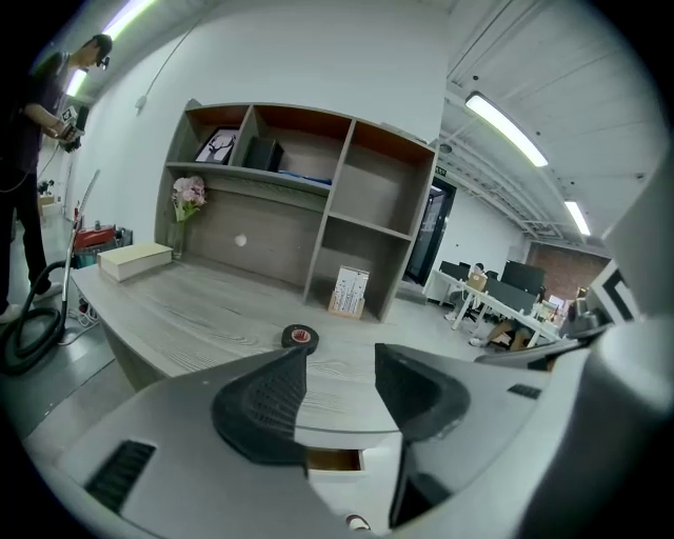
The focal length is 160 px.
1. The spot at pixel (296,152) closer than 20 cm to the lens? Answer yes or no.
no
